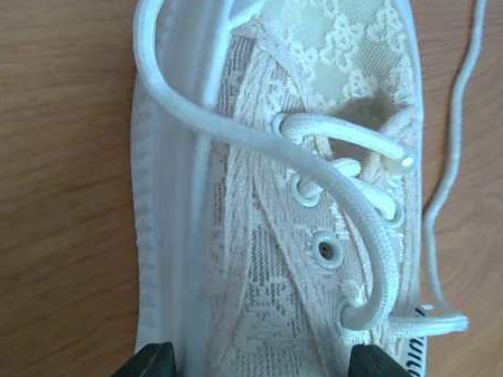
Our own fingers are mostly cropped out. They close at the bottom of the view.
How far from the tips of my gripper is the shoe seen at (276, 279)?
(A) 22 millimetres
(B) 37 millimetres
(A)
